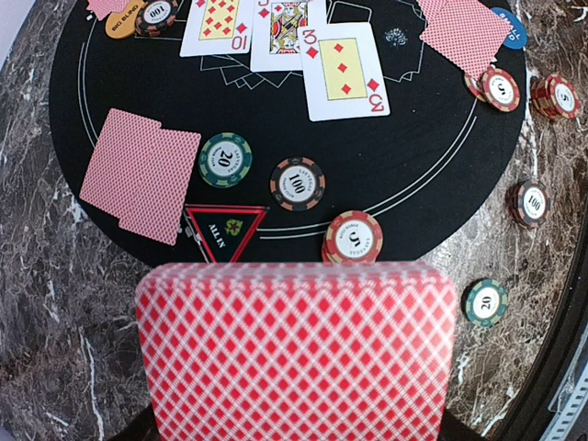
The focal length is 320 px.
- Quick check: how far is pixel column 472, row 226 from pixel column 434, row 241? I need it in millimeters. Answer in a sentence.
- Taking depth into account, pixel column 472, row 226 and pixel column 434, row 241 are 38mm apart.
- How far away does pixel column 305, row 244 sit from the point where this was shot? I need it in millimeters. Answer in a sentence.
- The estimated depth of pixel column 305, row 244 from the camera is 231mm.
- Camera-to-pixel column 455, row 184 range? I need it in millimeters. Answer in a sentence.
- Relative to the camera, pixel column 455, row 184 sits at a depth of 221mm.
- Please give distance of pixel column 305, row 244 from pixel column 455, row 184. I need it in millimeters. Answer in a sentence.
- Taking depth into account, pixel column 305, row 244 and pixel column 455, row 184 are 127mm apart.
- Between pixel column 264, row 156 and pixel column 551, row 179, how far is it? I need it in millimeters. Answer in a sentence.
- Pixel column 551, row 179 and pixel column 264, row 156 sit about 259mm from each other.
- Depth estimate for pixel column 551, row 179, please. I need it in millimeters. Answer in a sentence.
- In camera coordinates, pixel column 551, row 179 has a depth of 214mm.
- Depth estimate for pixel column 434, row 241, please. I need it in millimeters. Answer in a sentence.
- Measured from the camera, pixel column 434, row 241 is 223mm away.
